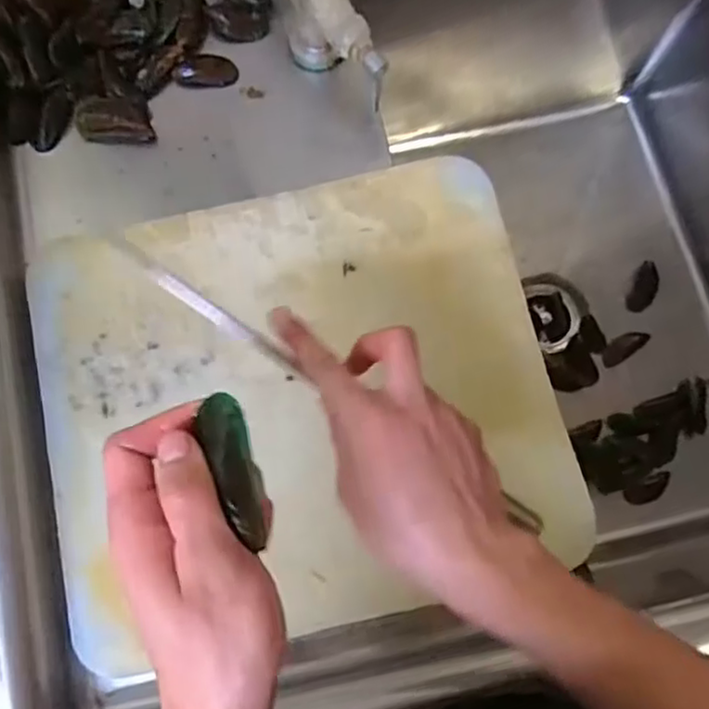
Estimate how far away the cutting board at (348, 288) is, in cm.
53.2
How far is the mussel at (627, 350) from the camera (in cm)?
90.7
